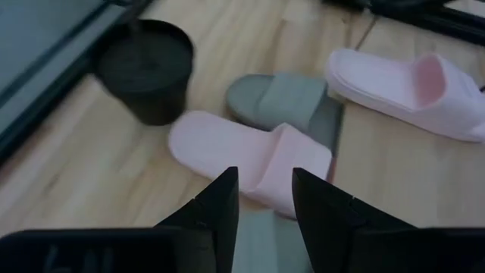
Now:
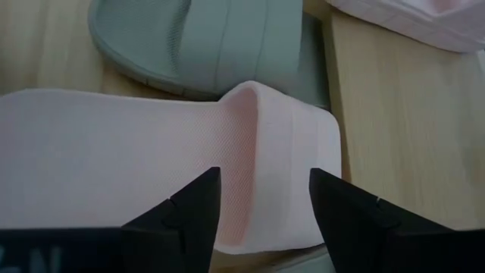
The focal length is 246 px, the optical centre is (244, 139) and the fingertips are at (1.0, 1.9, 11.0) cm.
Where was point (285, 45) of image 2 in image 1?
[306, 109]
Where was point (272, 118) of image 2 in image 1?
[288, 140]
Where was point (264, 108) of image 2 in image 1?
[285, 134]
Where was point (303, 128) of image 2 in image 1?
[305, 149]
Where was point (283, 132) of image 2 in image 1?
[292, 147]
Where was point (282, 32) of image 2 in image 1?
[306, 104]
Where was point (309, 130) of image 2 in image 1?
[309, 151]
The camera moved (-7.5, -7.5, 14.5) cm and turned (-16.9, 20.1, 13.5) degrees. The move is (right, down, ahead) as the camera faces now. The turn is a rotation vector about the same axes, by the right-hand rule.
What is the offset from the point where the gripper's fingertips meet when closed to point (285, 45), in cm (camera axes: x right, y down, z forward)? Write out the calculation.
In image 1: (306, 109)
Lens distortion: small
Without the rotation = (306, 109) rotated by (16.9, -20.1, -13.5) degrees = (202, 27)
Parallax in x = 202 − 285 = -83 px
Pixels from centre = 202 − 244 = -42 px
Depth = (focal length × move right − pixels from centre × move ahead) ÷ parallax = (246 × (-7.5) − (-42) × 14.5) ÷ (-83) = (-1845 − (-609)) ÷ (-83) = -1236 ÷ (-83) = 14.9 cm
Right of the camera = (x − centre x) × depth ÷ focal length = (285 − 244) × 14.9 ÷ 246 = 2.5 cm
Down from the camera = (y − centre y) × depth ÷ focal length = (45 − 139) × 14.9 ÷ 246 = -5.7 cm
From the fingertips = (right, down, depth) − fingertips = (2.5, -5.7, 14.9) − (1.0, 1.9, 11.0) = (1.5, -7.6, 3.9) cm
Would closing now pinch that exact spot? no
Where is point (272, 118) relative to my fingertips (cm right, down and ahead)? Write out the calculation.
In image 1: (288, 140)
Lens distortion: small
Without the rotation = (288, 140) rotated by (16.9, -20.1, -13.5) degrees = (191, 65)
Parallax in x = 191 − 272 = -81 px
Pixels from centre = 191 − 244 = -53 px
Depth = (focal length × move right − pixels from centre × move ahead) ÷ parallax = (246 × (-7.5) − (-53) × 14.5) ÷ (-81) = (-1845 − (-768.5)) ÷ (-81) = -1076.5 ÷ (-81) = 13.3 cm
Right of the camera = (x − centre x) × depth ÷ focal length = (272 − 244) × 13.3 ÷ 246 = 1.5 cm
Down from the camera = (y − centre y) × depth ÷ focal length = (118 − 139) × 13.3 ÷ 246 = -1.1 cm
From the fingertips = (right, down, depth) − fingertips = (1.5, -1.1, 13.3) − (1.0, 1.9, 11.0) = (0.5, -3.0, 2.3) cm
Would closing now pinch that exact spot? no
